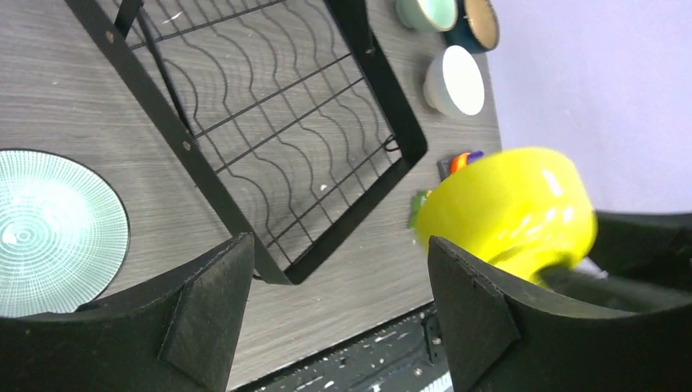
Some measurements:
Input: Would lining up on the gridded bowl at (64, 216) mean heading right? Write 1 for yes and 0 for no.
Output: 0
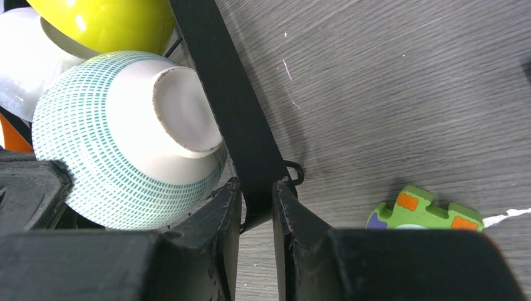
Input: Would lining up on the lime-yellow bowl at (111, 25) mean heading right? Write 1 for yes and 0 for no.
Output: 0
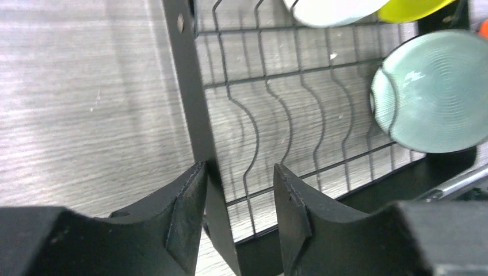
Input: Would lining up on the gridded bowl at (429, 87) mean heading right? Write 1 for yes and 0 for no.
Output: 1
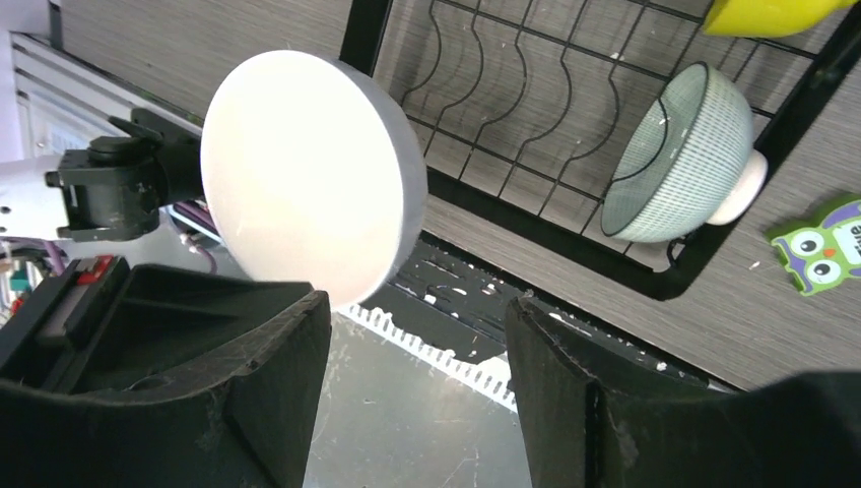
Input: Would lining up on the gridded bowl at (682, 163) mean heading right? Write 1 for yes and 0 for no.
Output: 1
